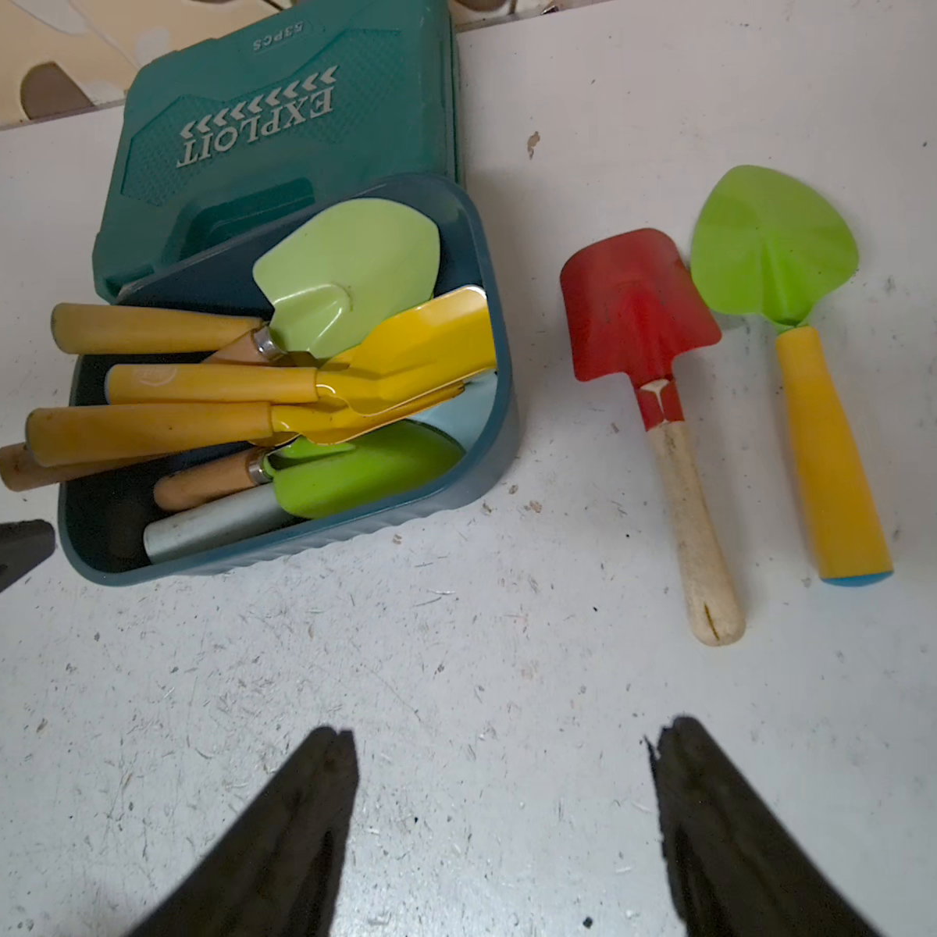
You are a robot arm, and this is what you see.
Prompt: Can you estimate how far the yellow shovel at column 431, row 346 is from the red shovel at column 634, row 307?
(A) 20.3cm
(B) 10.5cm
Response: B

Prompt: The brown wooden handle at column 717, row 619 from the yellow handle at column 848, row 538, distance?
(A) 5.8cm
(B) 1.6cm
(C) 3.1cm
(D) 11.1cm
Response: A

